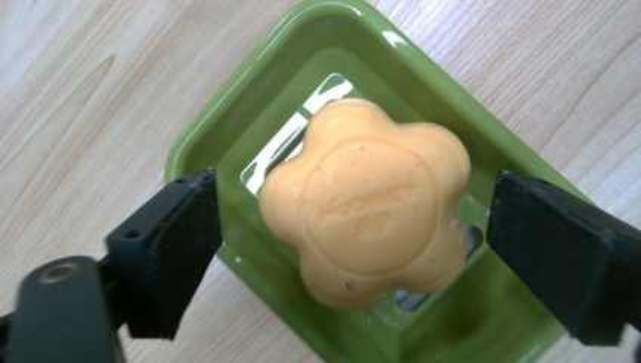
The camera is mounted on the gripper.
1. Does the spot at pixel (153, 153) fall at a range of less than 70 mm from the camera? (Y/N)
N
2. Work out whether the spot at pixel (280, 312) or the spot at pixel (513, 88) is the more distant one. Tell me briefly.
The spot at pixel (513, 88) is the more distant one.
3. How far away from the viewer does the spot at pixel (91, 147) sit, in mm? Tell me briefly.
About 149 mm from the camera.
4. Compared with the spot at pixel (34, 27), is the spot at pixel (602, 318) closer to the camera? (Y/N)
Y
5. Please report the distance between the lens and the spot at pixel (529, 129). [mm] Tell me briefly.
Roughly 130 mm.
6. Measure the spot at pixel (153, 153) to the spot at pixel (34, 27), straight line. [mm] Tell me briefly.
About 81 mm apart.
